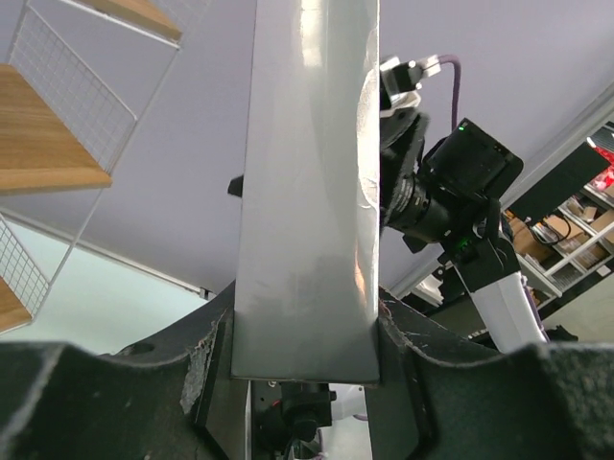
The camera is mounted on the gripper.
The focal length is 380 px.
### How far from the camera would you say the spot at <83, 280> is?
572 mm

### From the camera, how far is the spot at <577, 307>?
3852 mm

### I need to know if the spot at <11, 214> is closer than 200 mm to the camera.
no

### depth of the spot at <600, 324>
3782 mm

